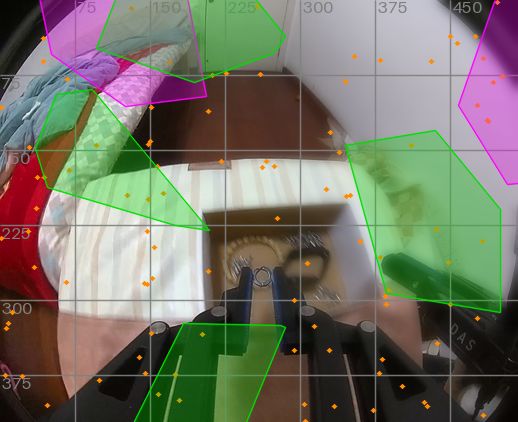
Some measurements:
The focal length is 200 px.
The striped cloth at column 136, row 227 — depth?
25 centimeters
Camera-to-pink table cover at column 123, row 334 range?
17 centimeters
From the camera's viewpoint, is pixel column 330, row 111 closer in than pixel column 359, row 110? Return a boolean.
false
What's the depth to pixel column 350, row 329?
6 centimeters
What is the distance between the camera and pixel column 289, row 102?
136 centimeters
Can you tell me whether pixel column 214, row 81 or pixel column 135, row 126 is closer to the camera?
pixel column 135, row 126
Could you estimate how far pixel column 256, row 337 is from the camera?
20 centimeters
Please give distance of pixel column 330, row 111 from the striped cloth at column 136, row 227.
143 centimeters
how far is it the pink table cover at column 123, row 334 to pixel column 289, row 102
164 centimeters
